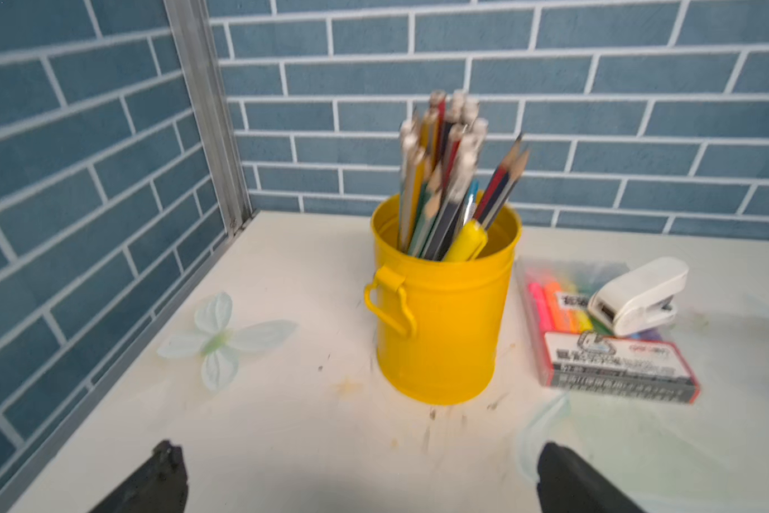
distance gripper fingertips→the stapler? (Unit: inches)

10.4 inches

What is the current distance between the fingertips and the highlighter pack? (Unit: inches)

9.9 inches

